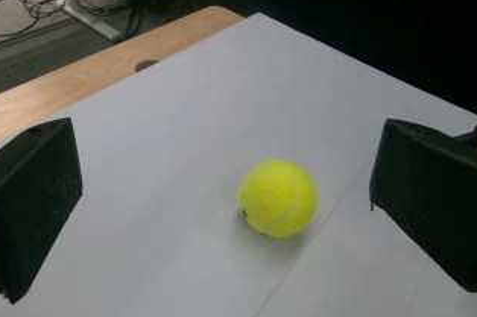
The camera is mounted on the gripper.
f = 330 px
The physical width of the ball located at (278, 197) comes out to 6 cm.
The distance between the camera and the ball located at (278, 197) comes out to 26 cm.
